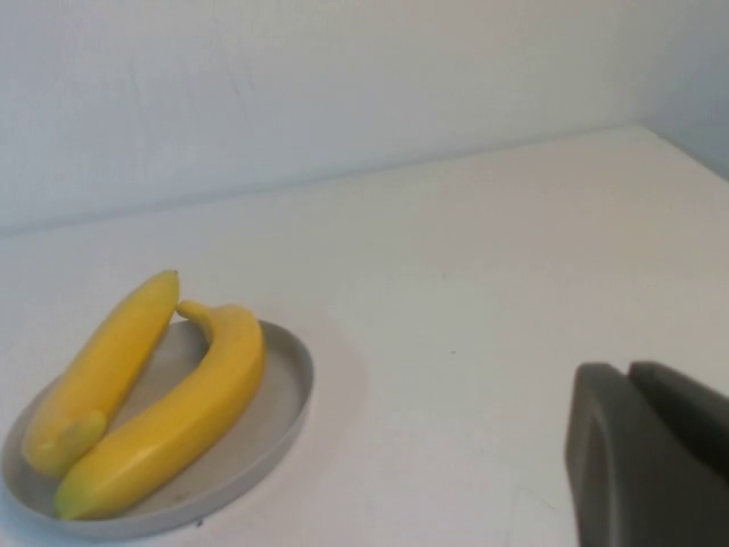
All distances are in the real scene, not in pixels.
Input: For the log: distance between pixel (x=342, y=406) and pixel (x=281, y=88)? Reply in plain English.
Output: The real-world distance between pixel (x=342, y=406) and pixel (x=281, y=88) is approximately 404 millimetres.
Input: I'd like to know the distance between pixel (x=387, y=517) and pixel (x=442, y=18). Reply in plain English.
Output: The distance separating pixel (x=387, y=517) and pixel (x=442, y=18) is roughly 523 millimetres.
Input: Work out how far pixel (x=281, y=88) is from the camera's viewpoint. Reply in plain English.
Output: The camera's distance to pixel (x=281, y=88) comes out to 709 millimetres.
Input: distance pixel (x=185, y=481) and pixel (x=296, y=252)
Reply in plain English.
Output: A string stretched from pixel (x=185, y=481) to pixel (x=296, y=252) would measure 272 millimetres.
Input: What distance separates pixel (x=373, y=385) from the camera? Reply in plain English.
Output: Along the camera's viewing axis, pixel (x=373, y=385) is 435 millimetres out.
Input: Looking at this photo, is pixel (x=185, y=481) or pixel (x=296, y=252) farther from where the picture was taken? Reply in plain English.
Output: Seen from the camera, of pixel (x=185, y=481) and pixel (x=296, y=252) the further one is pixel (x=296, y=252).
